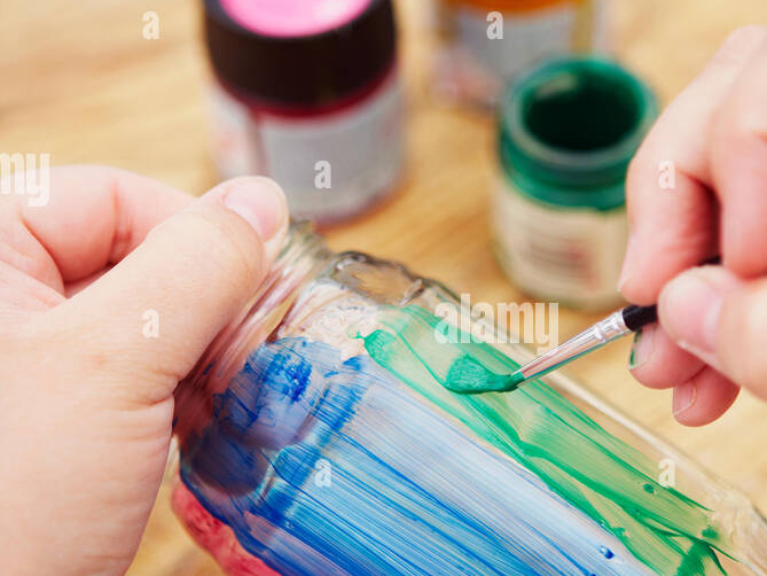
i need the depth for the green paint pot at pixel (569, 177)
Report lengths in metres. I'd estimate 0.459 metres.
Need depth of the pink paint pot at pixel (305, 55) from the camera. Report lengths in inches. The pink paint pot at pixel (305, 55) sits about 18.2 inches away.
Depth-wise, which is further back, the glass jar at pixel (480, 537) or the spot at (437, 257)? I'd go with the spot at (437, 257).
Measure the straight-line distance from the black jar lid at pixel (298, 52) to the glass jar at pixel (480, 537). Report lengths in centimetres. Looks like 13.0 centimetres.
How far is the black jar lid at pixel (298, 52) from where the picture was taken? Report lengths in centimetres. The depth is 46.1 centimetres.
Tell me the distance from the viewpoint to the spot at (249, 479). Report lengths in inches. 15.3 inches or so.
